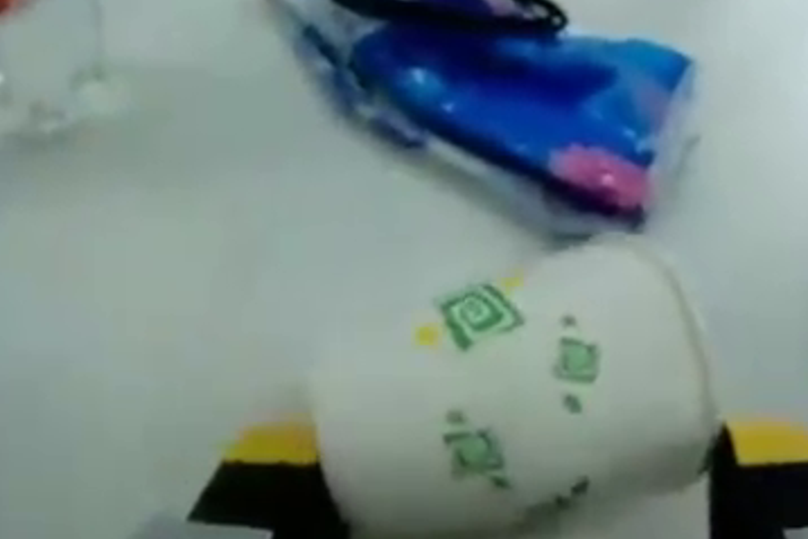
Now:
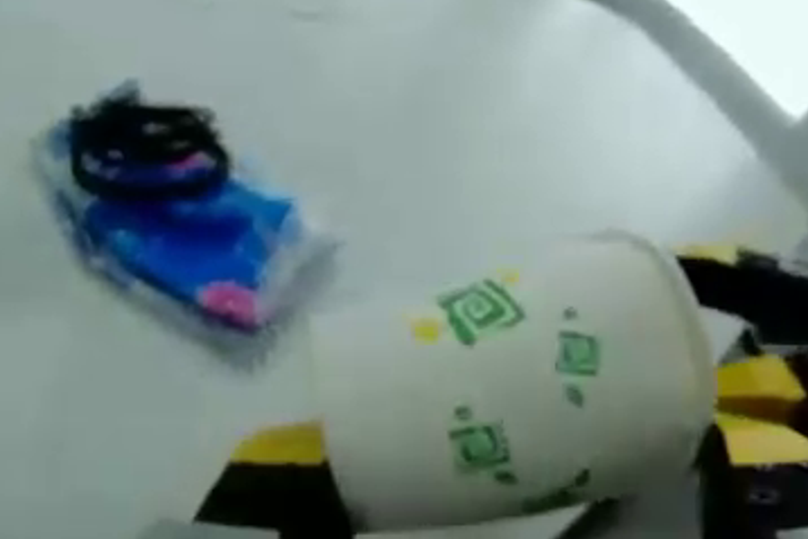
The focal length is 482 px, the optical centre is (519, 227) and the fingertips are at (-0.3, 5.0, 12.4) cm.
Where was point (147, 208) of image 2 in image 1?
[459, 44]
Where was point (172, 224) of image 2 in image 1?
[491, 70]
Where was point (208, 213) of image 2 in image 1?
[547, 60]
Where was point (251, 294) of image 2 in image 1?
[638, 168]
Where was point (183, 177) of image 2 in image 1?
[509, 12]
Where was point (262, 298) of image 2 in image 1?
[656, 176]
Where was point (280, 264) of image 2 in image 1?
[674, 136]
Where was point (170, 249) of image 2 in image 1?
[490, 101]
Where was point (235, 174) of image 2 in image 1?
[572, 25]
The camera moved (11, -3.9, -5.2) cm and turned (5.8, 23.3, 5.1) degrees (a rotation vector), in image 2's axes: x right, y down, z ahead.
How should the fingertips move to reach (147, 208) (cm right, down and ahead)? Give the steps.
Same point in image 1: (459, 44)
Lens distortion: significant, but it mostly cancels in the depth
Without the rotation = (459, 44) rotated by (-5.8, -23.3, -5.1) degrees = (226, 91)
Parallax in y = 91 - 208 = -117 px
Pixels from centre = 91 - 227 = -136 px
Depth = (focal length * move down - pixels from centre * move ahead) / parallax = (482 * (-3.9) - (-136) * (-5.2)) / (-117) = (-1879.8 - 707.2) / (-117) = -2587 / (-117) = 22.1 cm
Right of the camera ≈ -21.9 cm
Down from the camera ≈ -1.1 cm
Offset = (right, down, depth) - fingertips = (-21.9, -1.1, 22.1) - (-0.3, 5.0, 12.4) = (-21.6, -6.1, 9.7) cm
Would closing now pinch that exact spot? no
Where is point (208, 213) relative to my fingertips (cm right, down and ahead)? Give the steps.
Same point in image 1: (547, 60)
Lens distortion: too large to triangulate
Depth by eye ≈ 23.2 cm
Right of the camera ≈ -17.7 cm
Down from the camera ≈ -0.8 cm
Offset = (right, down, depth) - fingertips = (-17.7, -0.8, 23.2) - (-0.3, 5.0, 12.4) = (-17.4, -5.8, 10.8) cm
Would closing now pinch that exact spot? no
